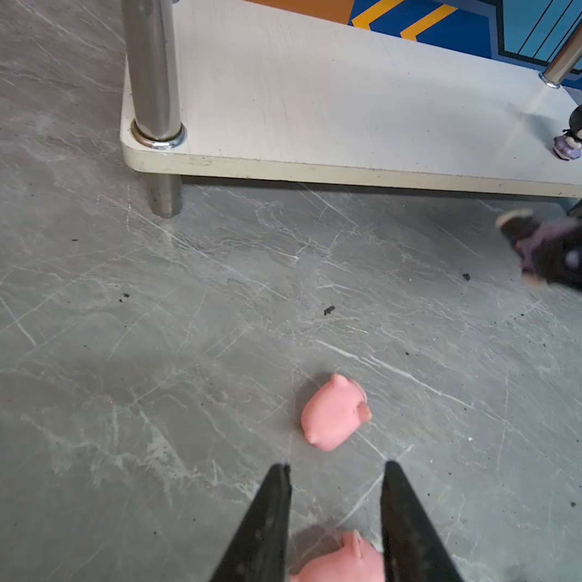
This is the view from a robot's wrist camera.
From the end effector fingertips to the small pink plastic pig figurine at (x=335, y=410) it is 12.0cm.
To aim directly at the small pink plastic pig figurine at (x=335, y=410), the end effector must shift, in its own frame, down.
